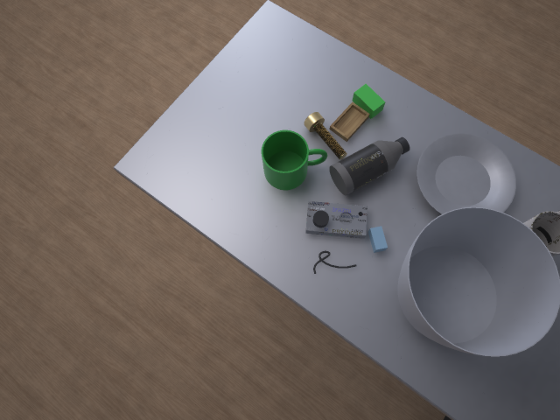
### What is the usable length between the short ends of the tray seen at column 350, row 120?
about 6.3 centimeters

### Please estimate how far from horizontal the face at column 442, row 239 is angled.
about 80°

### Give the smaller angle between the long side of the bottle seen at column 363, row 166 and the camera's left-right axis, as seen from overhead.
about 29°

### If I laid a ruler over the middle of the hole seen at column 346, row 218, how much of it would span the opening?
about 2.5 centimeters

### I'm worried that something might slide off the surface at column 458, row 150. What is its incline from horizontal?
about 24°

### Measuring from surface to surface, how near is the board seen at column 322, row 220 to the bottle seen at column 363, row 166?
about 1.7 centimeters

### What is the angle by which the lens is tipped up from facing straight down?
about 19°

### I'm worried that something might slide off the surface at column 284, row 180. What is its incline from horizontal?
about 90°

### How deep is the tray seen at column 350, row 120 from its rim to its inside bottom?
about 0.9 centimeters

